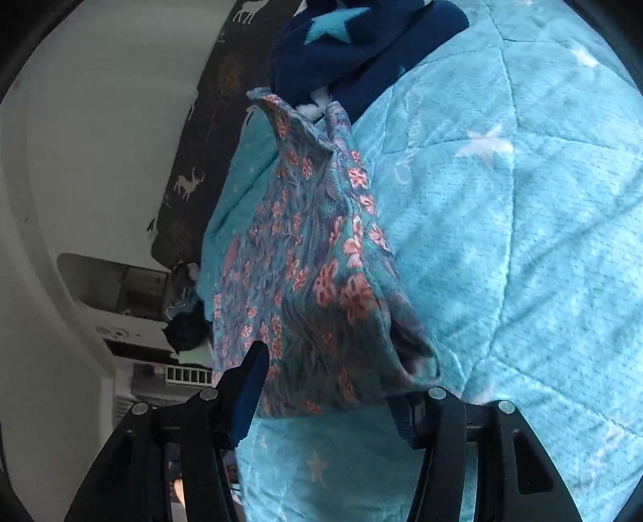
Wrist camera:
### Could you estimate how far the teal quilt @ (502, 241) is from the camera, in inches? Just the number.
2.9

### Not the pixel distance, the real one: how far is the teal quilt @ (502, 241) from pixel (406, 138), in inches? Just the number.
3.6

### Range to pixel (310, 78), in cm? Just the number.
14.2

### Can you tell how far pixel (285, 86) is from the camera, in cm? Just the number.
15.2

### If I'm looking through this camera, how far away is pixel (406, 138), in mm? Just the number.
128

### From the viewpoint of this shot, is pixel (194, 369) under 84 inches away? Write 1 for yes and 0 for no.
0

